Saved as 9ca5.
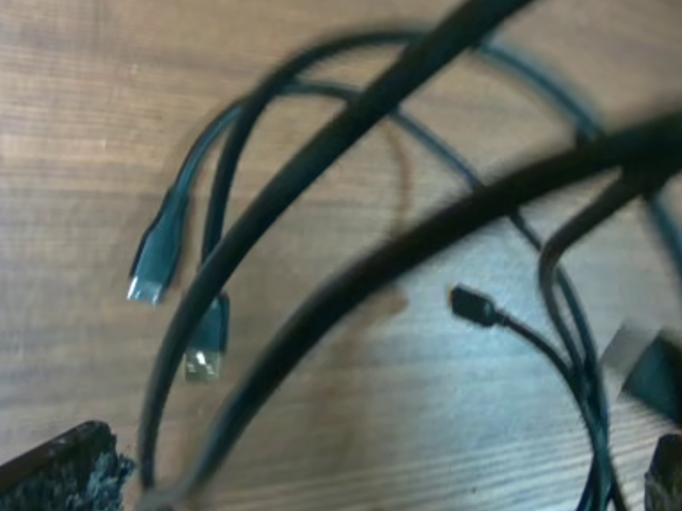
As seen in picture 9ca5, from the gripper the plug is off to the left.
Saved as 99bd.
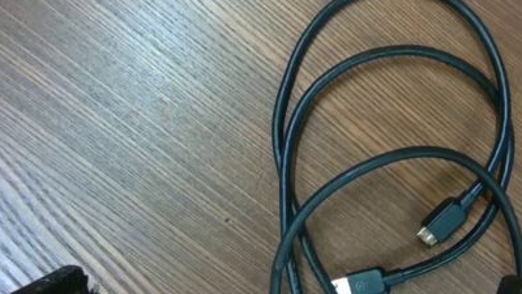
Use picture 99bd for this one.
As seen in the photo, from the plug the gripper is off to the left.
